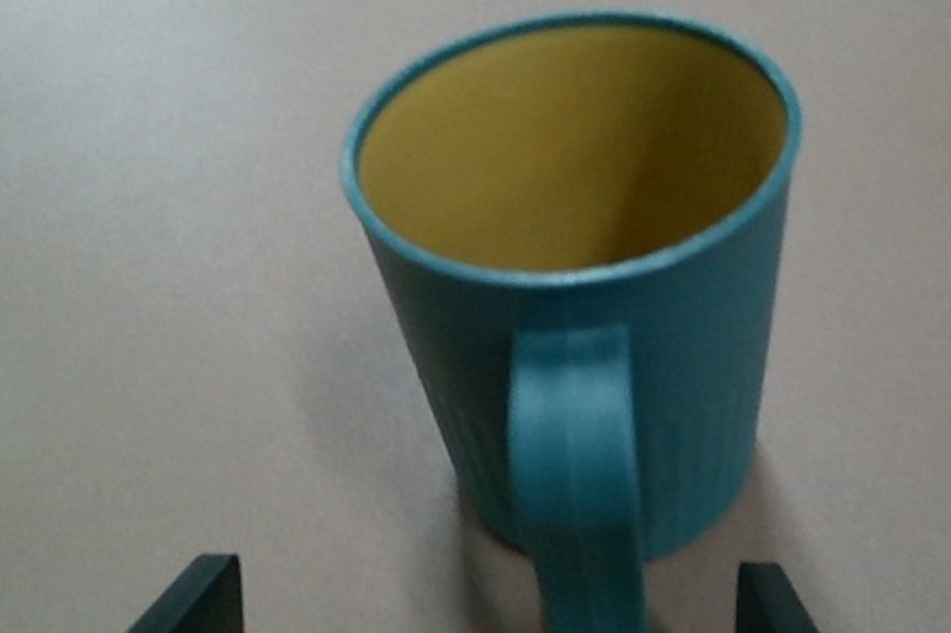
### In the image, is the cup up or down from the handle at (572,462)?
up

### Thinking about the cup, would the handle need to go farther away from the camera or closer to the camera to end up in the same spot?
farther

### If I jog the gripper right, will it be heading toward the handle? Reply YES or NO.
YES

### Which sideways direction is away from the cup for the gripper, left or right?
left

